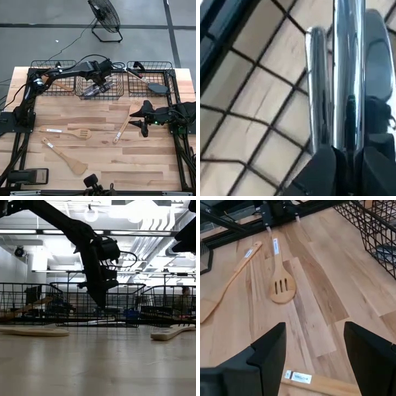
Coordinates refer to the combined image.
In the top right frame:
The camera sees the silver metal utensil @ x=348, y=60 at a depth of 10.3 centimetres.
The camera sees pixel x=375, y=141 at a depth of 13.0 centimetres.
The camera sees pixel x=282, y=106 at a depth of 17.7 centimetres.
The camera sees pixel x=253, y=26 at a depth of 18.5 centimetres.
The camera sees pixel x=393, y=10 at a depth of 16.7 centimetres.
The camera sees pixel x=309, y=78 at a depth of 15.2 centimetres.
